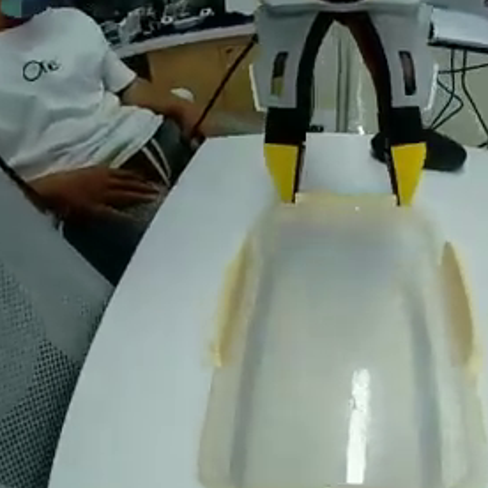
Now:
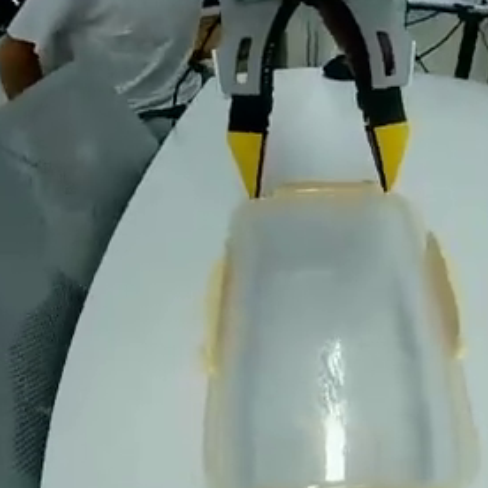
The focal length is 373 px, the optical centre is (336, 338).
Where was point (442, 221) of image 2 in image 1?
out of view
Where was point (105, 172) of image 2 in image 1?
[20, 370]
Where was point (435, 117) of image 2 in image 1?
out of view
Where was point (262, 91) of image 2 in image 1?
moved
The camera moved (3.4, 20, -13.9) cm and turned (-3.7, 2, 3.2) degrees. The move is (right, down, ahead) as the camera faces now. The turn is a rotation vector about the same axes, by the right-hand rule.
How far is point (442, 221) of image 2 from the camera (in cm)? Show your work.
Same point in image 1: out of view, so can't triangulate
Depth by eye ≈ 30.9 cm
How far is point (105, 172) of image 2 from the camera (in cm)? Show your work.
Same point in image 1: (20, 370)
Lens distortion: too large to triangulate
Depth by eye ≈ 31.3 cm
